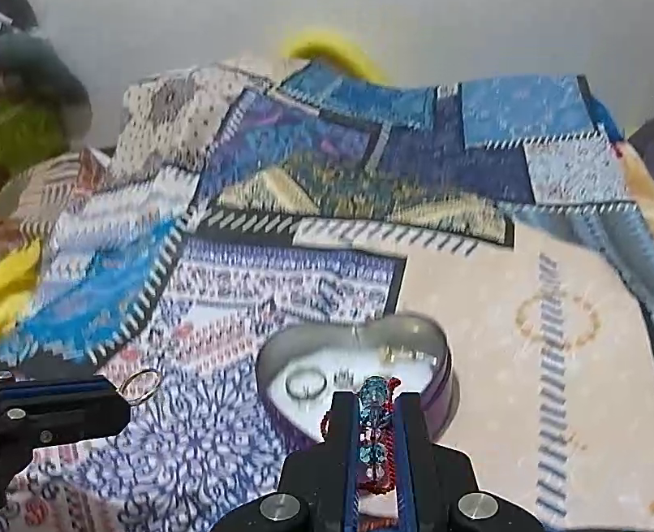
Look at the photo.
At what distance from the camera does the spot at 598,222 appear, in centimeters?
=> 48.2
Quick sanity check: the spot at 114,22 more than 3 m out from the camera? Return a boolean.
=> false
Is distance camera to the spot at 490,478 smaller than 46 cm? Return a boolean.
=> true
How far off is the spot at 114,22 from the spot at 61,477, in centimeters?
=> 166.0
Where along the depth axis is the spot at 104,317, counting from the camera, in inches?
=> 13.6
